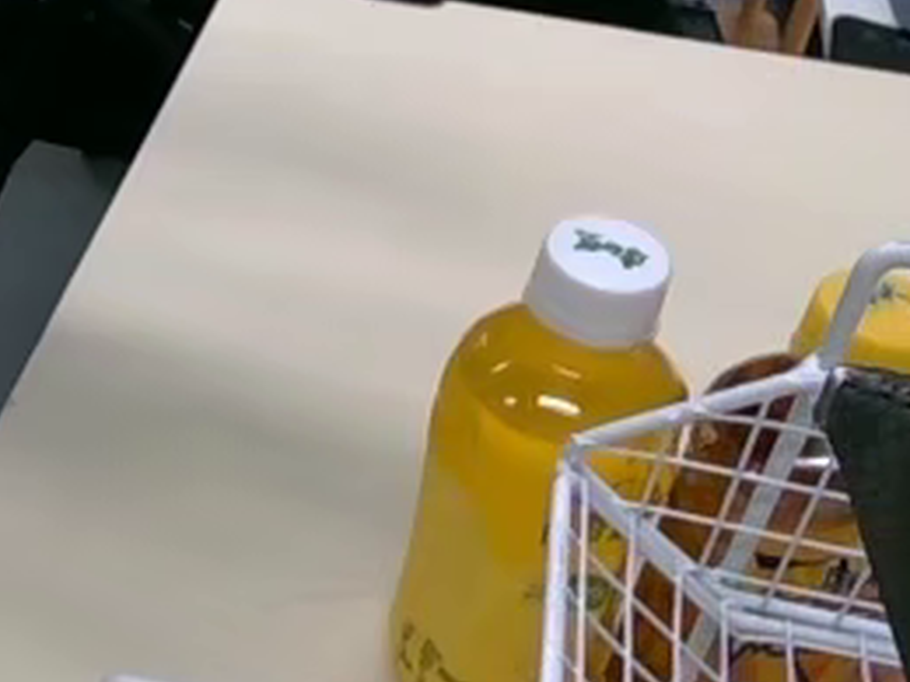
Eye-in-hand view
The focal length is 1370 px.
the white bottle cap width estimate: 0.029 m
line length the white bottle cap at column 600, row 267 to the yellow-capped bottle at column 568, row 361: 0.024 m
